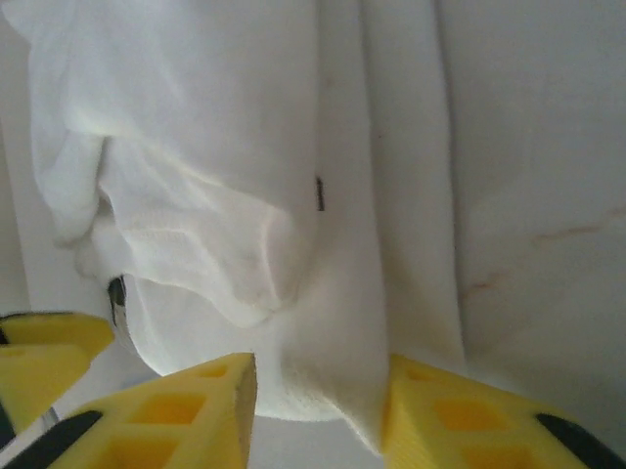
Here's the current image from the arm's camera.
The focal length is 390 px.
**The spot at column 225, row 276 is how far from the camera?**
105 mm, roughly.

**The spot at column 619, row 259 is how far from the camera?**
71 mm, roughly.

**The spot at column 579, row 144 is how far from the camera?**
73 mm, roughly.

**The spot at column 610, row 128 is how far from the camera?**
69 mm, roughly.

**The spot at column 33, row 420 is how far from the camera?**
177 mm, roughly.

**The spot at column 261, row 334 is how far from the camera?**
104 mm, roughly.

